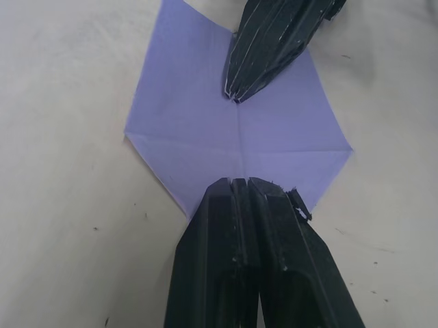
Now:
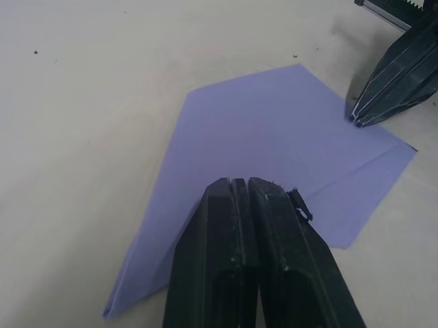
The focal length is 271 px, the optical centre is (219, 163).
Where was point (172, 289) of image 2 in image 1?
on the gripper
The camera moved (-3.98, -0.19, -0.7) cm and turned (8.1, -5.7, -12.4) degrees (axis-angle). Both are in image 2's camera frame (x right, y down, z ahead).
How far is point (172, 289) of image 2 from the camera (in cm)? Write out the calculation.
Match in image 1: it moves with the camera, so can't triangulate
Depth ≈ 6.0 cm
